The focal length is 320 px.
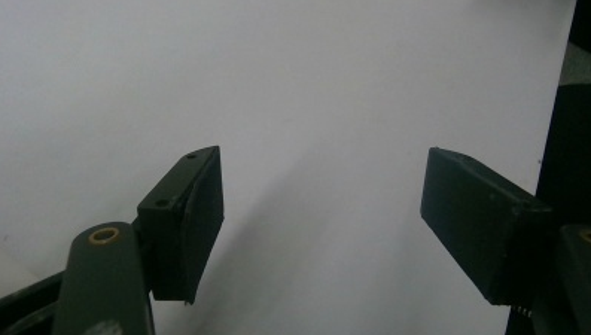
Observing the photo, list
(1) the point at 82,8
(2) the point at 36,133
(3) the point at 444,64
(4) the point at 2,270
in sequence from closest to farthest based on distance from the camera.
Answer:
(4) the point at 2,270 < (2) the point at 36,133 < (1) the point at 82,8 < (3) the point at 444,64

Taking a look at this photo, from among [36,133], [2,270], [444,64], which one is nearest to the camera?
[2,270]

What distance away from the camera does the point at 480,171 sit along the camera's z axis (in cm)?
8.2

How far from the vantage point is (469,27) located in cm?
23.1

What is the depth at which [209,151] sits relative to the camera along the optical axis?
0.093m

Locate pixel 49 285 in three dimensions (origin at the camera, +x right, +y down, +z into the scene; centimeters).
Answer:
(-4.6, 2.2, 5.9)

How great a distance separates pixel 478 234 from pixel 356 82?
125 mm

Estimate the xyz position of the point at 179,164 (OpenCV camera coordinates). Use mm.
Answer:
(-31, -1, 86)

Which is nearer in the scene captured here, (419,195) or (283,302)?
(283,302)

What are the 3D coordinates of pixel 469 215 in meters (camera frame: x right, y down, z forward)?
(0.044, 0.012, 0.083)

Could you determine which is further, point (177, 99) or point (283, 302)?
point (177, 99)

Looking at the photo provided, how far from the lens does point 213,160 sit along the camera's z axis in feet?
0.299

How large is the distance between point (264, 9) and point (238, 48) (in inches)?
1.49

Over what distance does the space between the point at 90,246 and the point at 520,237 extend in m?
0.089

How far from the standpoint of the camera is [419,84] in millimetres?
195

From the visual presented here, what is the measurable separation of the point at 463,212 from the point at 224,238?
0.294 ft

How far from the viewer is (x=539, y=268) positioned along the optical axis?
0.070 metres

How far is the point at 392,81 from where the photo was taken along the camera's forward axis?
0.192 metres

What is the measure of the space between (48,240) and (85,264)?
0.280 feet

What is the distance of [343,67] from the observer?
18.9 centimetres

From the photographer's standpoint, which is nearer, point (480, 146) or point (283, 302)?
point (283, 302)

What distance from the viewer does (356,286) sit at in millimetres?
134
